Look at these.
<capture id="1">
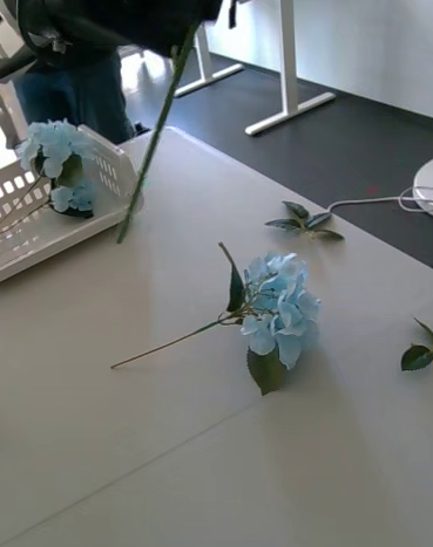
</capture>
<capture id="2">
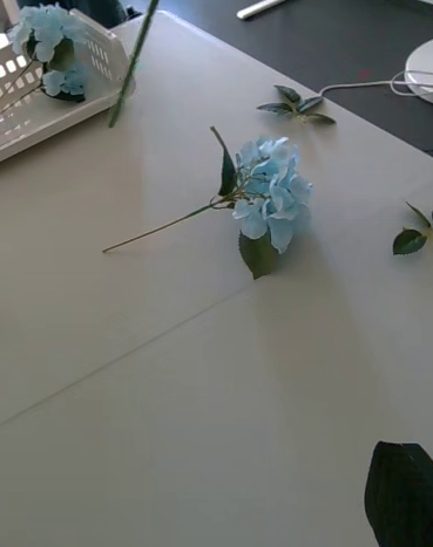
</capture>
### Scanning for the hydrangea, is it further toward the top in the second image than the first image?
Yes

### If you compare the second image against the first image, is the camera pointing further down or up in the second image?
Down

